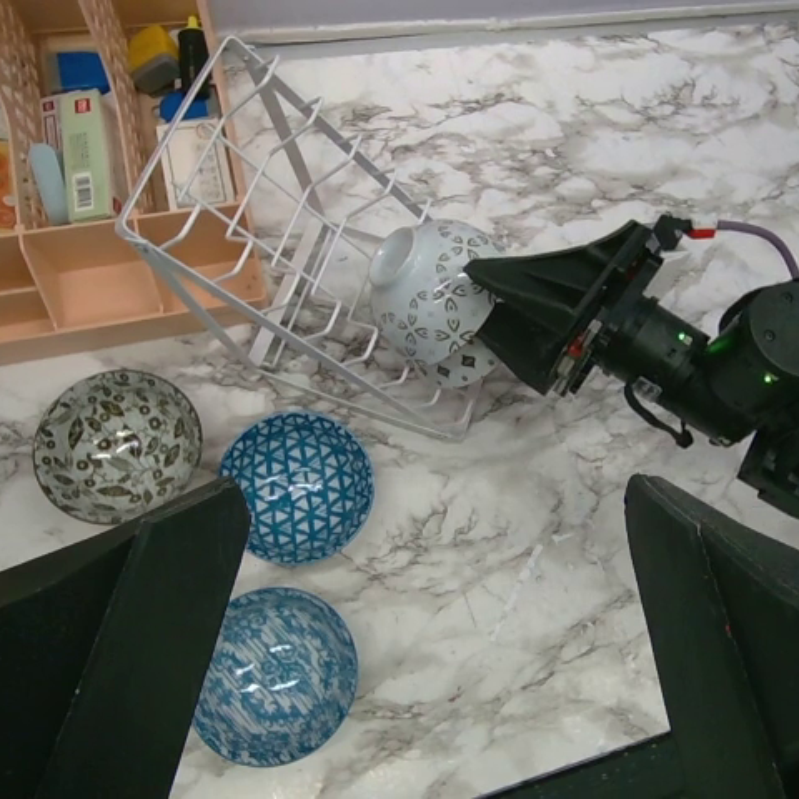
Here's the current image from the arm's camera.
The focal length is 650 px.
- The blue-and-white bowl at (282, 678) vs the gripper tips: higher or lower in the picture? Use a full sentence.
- The blue-and-white bowl at (282, 678) is lower in the picture.
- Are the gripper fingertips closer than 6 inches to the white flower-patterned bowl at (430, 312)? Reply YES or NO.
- NO.
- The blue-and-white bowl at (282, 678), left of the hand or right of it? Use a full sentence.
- The blue-and-white bowl at (282, 678) is positioned to the gripper's left.
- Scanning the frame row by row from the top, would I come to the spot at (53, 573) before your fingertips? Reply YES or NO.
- NO.
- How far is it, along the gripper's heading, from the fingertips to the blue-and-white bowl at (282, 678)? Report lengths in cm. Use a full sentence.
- Measured along the approach axis, the fingertips are short of the blue-and-white bowl at (282, 678) by 8.0 centimetres.
